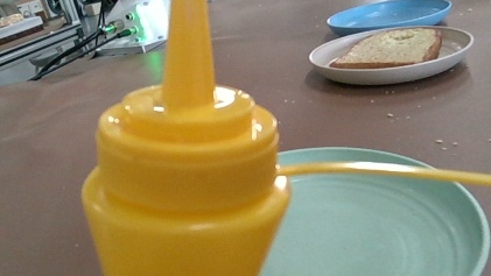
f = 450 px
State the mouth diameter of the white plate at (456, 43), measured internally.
0.179 metres

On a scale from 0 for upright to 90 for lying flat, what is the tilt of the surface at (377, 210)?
84 degrees

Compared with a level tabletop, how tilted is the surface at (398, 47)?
1 degree

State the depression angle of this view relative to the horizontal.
23 degrees

